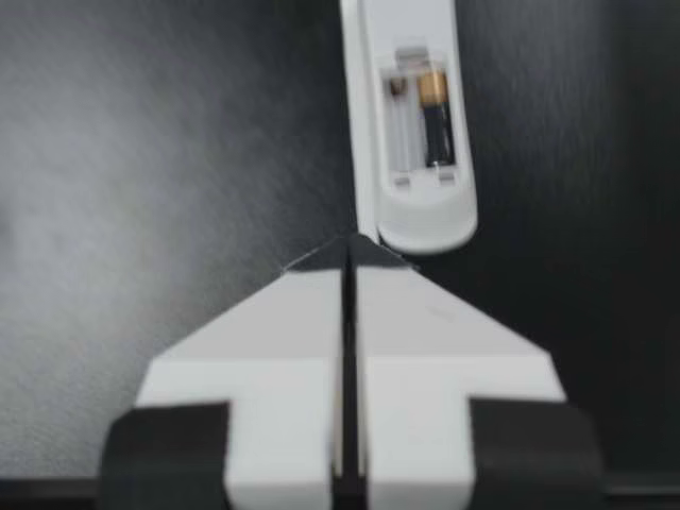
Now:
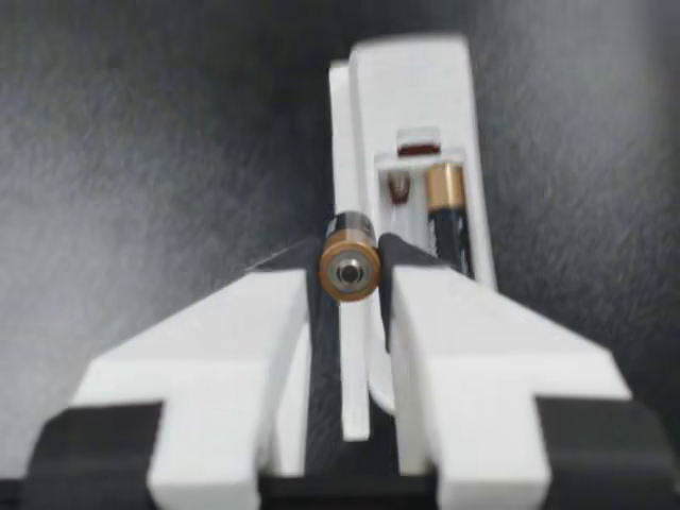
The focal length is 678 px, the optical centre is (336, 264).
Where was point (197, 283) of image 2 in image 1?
[246, 165]
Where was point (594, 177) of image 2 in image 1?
[550, 72]
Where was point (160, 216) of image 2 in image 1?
[214, 114]
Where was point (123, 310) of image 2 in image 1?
[192, 188]
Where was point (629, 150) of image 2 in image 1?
[578, 48]
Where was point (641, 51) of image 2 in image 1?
out of view
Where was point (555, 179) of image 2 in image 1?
[519, 74]
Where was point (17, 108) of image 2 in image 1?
[90, 30]
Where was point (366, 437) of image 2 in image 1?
hidden
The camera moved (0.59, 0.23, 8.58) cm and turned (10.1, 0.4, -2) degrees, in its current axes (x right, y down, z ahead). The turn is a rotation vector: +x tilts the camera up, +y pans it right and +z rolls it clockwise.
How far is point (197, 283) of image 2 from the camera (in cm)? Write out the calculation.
In image 1: (246, 165)
Lens distortion: small
With the camera's turn undone = (246, 165) rotated by (-10.1, -0.4, 2) degrees = (244, 282)
Parallax in x = 244 − 197 = 47 px
Pixels from centre = 244 − 336 = -92 px
Depth = (focal length × move right − pixels from centre × move ahead) / parallax = (678 × 0.59 − (-92) × 8.58) / 47 = (400.02 − (-789.36)) / 47 = 1189.38 / 47 = 25.3 cm
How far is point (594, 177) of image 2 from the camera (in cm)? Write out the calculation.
In image 1: (550, 72)
Lens distortion: small
With the camera's turn undone = (550, 72) rotated by (-10.1, -0.4, 2) degrees = (542, 204)
Parallax in x = 542 − 594 = -52 px
Pixels from centre = 542 − 336 = 206 px
Depth = (focal length × move right − pixels from centre × move ahead) / parallax = (678 × 0.59 − 206 × 8.58) / (-52) = (400.02 − 1767.48) / (-52) = -1367.46 / (-52) = 26.3 cm
